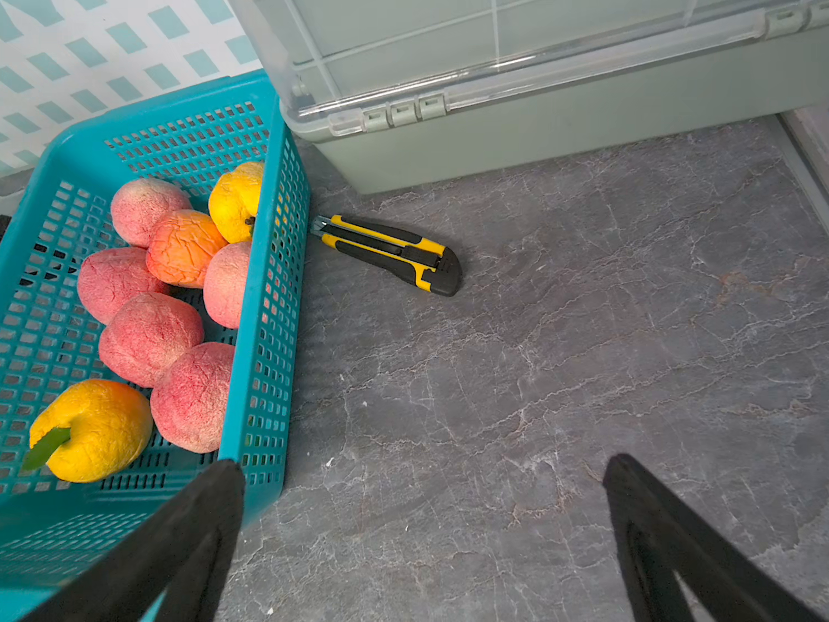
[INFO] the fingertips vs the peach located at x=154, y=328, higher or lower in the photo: lower
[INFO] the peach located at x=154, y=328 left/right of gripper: left
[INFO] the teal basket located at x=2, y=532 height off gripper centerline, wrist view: down: 19 cm
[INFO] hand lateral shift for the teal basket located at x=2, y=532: left: 30 cm
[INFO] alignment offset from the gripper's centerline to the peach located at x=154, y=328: left: 22 cm; down: 8 cm
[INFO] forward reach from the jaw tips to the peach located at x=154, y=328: 19 cm
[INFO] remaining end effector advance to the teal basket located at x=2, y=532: 10 cm
